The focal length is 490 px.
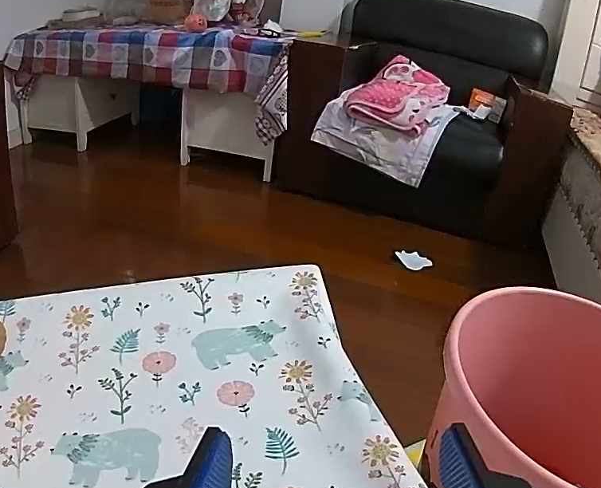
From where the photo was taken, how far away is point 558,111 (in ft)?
4.25

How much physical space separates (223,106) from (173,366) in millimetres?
1541

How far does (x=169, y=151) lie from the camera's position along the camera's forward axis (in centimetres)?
202.1

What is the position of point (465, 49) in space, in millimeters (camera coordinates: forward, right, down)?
(1749, 624, -779)

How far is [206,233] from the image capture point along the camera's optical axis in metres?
1.46

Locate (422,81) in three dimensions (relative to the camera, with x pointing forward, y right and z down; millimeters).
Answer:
(1596, 404, -567)

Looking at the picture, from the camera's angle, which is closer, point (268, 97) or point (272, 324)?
point (272, 324)

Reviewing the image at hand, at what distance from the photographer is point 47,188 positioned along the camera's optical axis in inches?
64.95

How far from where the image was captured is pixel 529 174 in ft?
4.59

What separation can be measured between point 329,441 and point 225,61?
154.5 cm

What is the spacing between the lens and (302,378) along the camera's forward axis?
1.021 ft

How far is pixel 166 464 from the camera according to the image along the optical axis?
0.24m

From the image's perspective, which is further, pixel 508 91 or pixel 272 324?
pixel 508 91

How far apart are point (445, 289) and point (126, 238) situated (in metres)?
0.93

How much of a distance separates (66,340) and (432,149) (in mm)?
1307

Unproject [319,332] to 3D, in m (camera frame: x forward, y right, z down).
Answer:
(0.339, 0.013, 0.062)

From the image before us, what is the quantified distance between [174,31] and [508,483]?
1833mm

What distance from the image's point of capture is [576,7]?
1597 mm

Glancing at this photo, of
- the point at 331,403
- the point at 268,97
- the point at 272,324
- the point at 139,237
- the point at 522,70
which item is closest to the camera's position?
the point at 331,403

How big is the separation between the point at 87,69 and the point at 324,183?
3.477ft

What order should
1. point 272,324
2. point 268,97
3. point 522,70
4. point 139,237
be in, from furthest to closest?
point 522,70, point 268,97, point 139,237, point 272,324

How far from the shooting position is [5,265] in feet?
3.96

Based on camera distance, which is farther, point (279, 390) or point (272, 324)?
point (272, 324)
